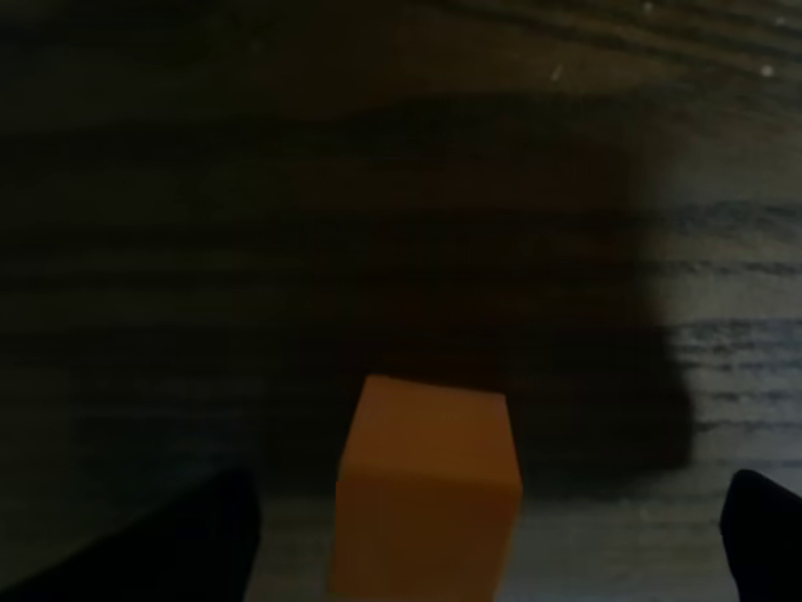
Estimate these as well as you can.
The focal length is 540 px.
how far is the hand from the orange cube located at (425, 485) at the finger tips
Measure in m. A rough figure will do. Just the number.
0.02
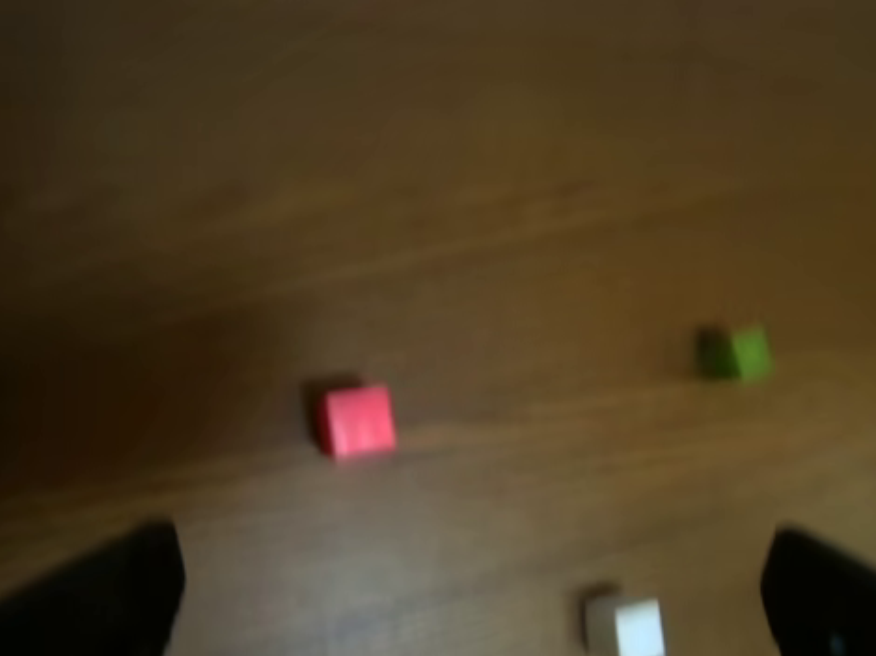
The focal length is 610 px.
how far is the hand from the pink cube located at (356, 420) at the finger tips
Measure in m. A rough figure will do. Just the number.
0.16
